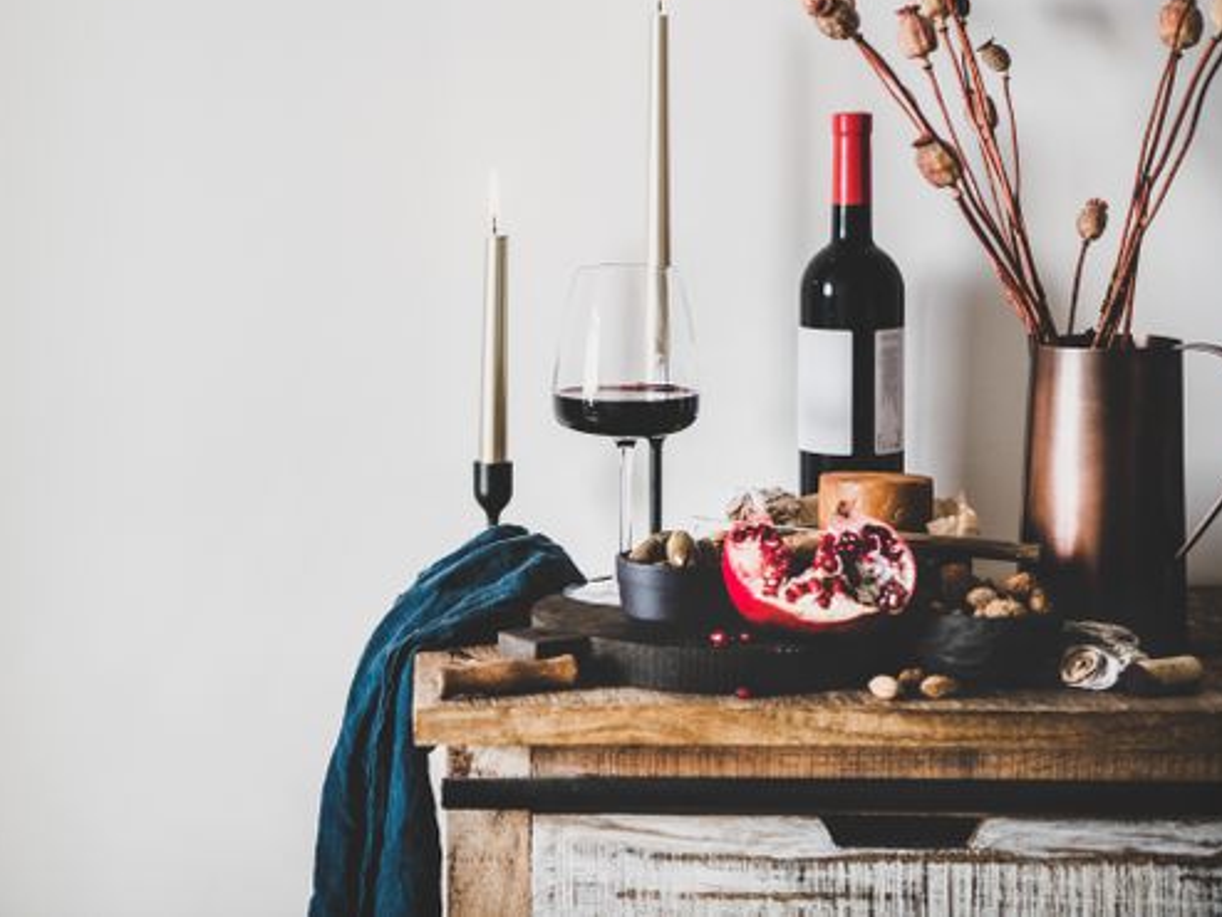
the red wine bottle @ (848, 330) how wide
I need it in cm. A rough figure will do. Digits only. 7
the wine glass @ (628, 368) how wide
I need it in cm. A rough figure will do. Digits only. 10
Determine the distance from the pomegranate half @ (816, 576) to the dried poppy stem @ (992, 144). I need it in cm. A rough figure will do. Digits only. 41
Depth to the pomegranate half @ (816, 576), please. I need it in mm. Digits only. 1440
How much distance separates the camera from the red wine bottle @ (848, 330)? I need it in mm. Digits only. 1654
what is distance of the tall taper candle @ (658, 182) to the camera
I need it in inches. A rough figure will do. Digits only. 66
